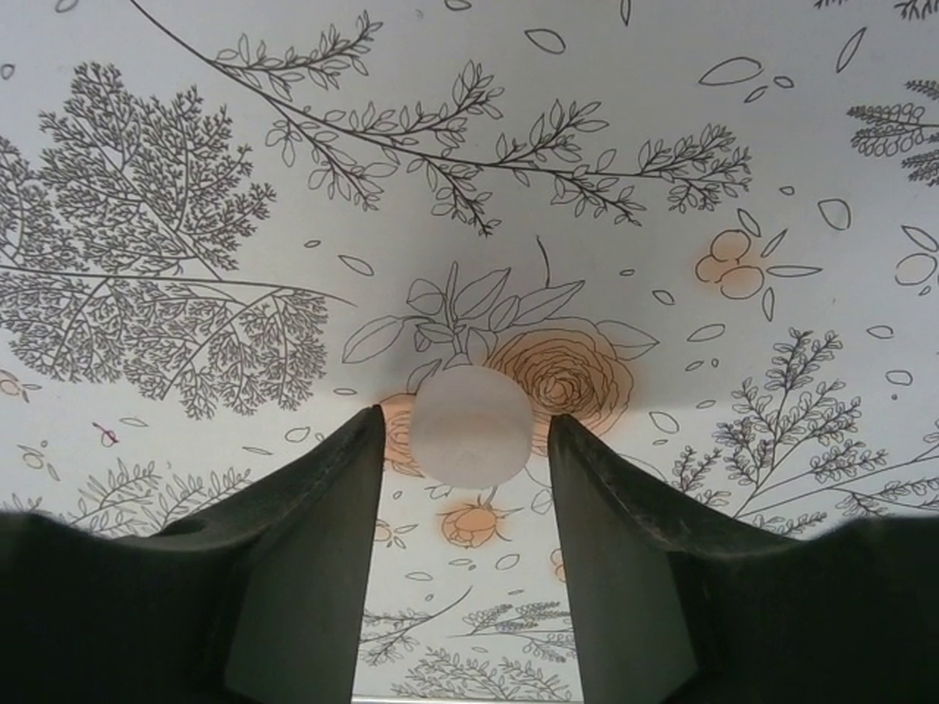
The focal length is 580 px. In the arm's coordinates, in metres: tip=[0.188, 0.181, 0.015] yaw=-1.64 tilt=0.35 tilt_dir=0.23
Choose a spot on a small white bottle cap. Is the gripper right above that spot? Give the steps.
Small white bottle cap: pixel (471, 417)
Spot straight below the gripper: (465, 423)
Error right in the image ~ 0.003 m
Error up in the image ~ 0.011 m
Image right, in the arm's axes = (cos(yaw), sin(yaw)) = (cos(-1.64), sin(-1.64)) = (-0.069, -0.998)
Image up, in the arm's axes = (-sin(yaw), cos(yaw)) = (0.998, -0.069)
Move = error right * image right + error up * image up = 0.003 * (-0.069, -0.998) + 0.011 * (0.998, -0.069) = (0.011, -0.004) m
New position = tip + move = (0.188, 0.181) + (0.011, -0.004) = (0.199, 0.177) m
Distance to move = sqrt(0.011**2 + (-0.004)**2) = 0.012 m
Lined up (within 0.02 m)? 0.012 < 0.02, so yes
